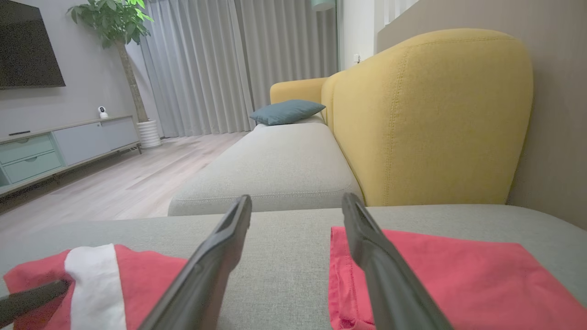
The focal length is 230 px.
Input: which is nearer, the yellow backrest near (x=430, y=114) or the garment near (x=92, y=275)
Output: garment
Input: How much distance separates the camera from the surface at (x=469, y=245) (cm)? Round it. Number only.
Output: 23
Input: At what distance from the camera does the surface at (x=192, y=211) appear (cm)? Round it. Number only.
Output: 62
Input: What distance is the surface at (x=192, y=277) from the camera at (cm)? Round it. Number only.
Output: 7
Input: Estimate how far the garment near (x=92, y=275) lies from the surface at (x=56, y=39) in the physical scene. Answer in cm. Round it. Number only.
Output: 340
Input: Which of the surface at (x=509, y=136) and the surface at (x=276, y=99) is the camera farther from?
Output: surface at (x=276, y=99)
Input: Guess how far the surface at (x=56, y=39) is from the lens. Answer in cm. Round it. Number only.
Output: 216
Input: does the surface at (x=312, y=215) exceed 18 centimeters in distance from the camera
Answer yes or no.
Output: Yes
